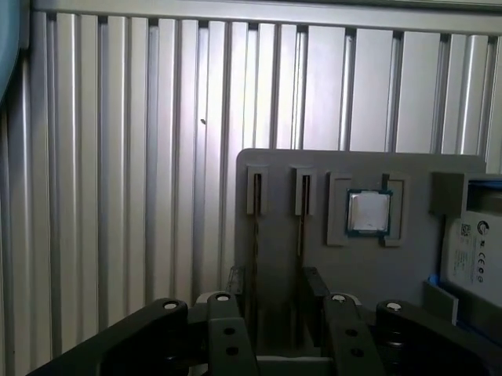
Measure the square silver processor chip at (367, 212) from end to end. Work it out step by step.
True size ≈ 3.3 cm
Edge pixels: (367, 233), (369, 191)
Size in pixels = √((369 - 367)² + (233 - 191)²) = 42 px
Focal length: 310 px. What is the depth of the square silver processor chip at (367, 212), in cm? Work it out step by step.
Distance from the camera = focal length × true size / size in pixels = 310 × 3.3 / 42 = 24.4 cm
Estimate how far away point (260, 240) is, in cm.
25.3
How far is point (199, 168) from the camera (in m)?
0.26
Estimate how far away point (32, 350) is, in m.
0.27
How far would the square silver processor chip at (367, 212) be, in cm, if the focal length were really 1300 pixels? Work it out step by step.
Distance from the camera = focal length × true size / size in pixels = 1300 × 3.3 / 42 = 102.1 cm
